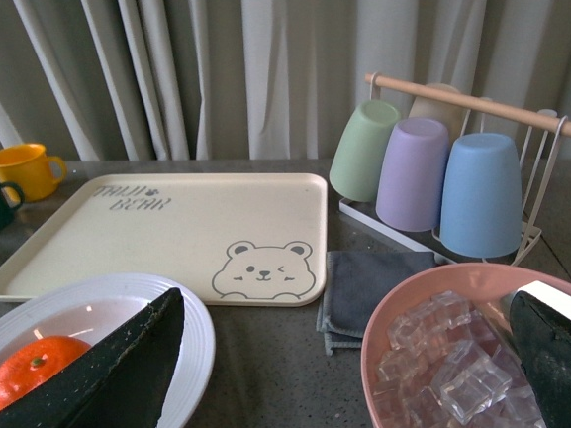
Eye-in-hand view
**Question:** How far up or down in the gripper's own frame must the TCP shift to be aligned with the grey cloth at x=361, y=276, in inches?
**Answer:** You'd move 8.0 in down.

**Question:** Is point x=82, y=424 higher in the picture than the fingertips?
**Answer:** No.

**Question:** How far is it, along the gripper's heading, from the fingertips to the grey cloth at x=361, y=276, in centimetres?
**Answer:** 25.7 cm more.

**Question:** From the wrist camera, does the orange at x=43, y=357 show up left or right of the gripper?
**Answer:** Left, as far as I can tell.

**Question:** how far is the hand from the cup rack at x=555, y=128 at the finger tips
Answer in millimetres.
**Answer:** Looks like 352 mm.

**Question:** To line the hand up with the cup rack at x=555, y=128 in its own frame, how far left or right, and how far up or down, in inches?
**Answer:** Move the gripper 8.4 in right and 1.7 in down.

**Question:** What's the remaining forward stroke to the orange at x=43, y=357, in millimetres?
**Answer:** The orange at x=43, y=357 is 123 mm ahead.

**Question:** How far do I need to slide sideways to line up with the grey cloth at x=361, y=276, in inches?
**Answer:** It's 1.6 in right.

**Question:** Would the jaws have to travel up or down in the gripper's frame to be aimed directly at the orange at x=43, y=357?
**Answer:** In the end effector's frame, the vertical direction toward the orange at x=43, y=357 is down.

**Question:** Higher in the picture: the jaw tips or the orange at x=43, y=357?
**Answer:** In the picture, the jaw tips appear higher than the orange at x=43, y=357.

